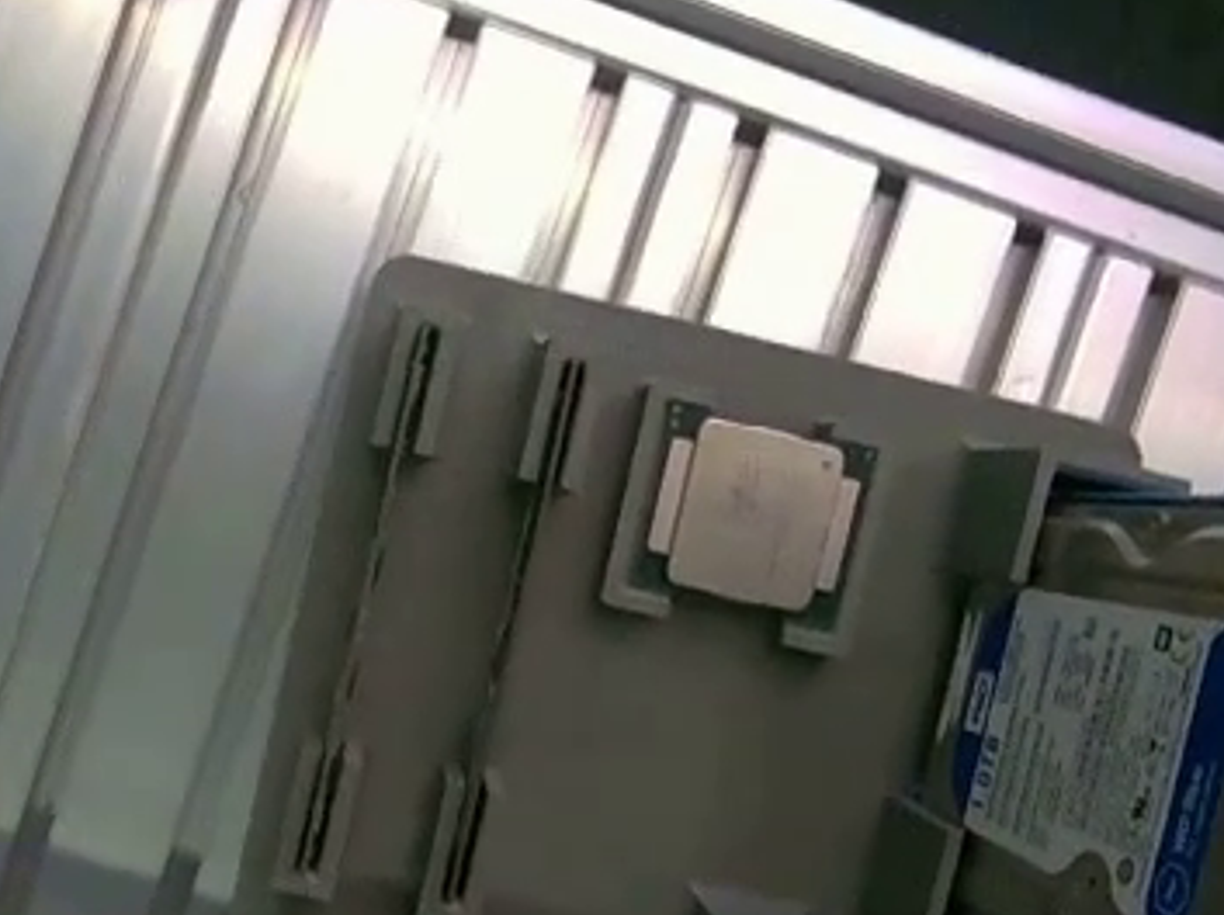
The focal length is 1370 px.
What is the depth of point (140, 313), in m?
0.351
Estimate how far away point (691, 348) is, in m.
0.349
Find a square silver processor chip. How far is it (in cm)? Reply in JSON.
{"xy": [754, 493], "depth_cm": 33.8}
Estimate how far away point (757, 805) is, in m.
0.356
